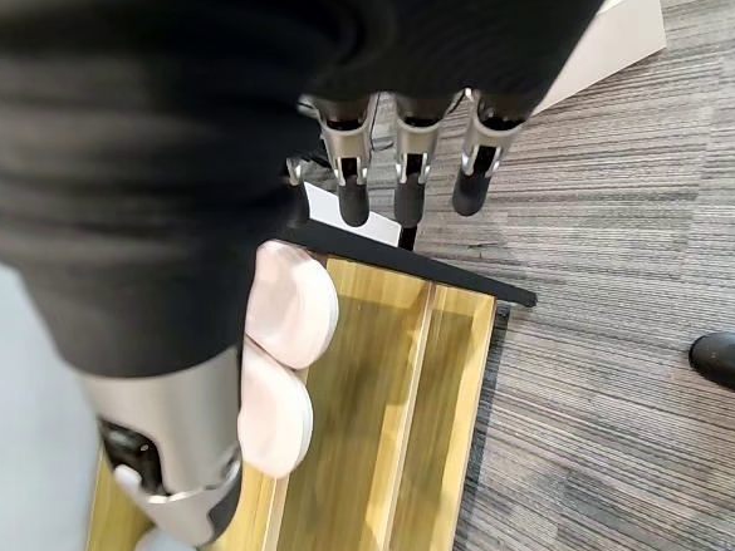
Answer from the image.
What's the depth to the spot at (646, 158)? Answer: About 58.2 cm from the camera.
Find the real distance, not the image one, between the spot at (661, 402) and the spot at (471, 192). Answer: That's roughly 53.1 cm.
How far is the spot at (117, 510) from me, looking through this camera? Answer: Its depth is about 39.5 cm.
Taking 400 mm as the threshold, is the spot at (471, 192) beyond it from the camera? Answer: No
